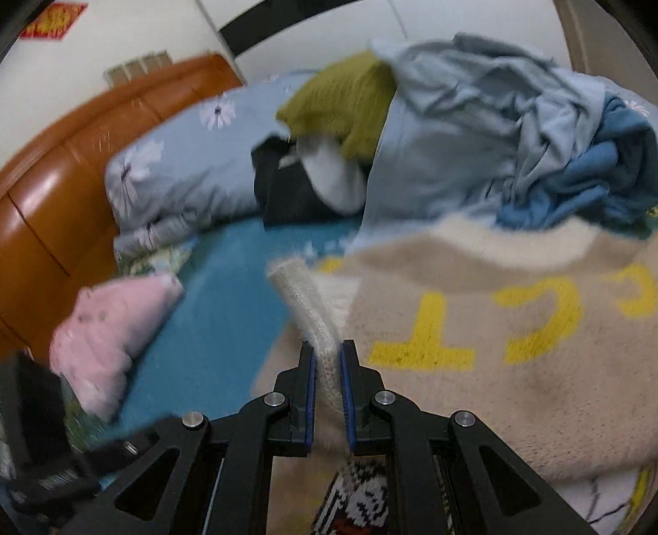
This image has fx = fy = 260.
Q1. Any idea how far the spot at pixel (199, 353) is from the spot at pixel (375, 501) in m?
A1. 0.233 m.

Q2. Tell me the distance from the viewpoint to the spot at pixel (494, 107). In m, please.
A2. 0.178 m.

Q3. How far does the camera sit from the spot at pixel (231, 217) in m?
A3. 0.460 m.

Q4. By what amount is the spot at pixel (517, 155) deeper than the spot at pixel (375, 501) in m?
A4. 0.094 m.

